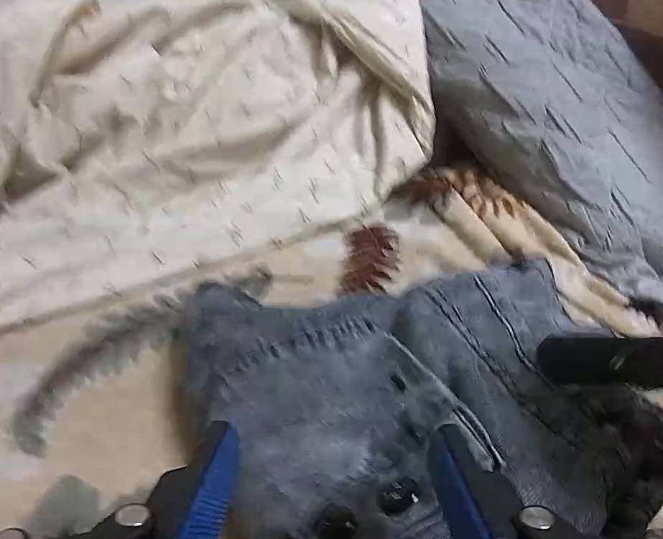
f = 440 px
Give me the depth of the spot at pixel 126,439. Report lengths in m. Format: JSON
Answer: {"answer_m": 0.225}
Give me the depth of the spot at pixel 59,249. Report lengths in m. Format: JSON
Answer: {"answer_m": 0.354}
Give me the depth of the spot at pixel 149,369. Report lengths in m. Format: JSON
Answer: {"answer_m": 0.276}
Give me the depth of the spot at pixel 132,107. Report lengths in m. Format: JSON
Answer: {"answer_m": 0.428}
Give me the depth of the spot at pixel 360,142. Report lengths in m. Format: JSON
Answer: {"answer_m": 0.535}
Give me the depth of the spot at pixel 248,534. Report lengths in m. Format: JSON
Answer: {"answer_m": 0.154}
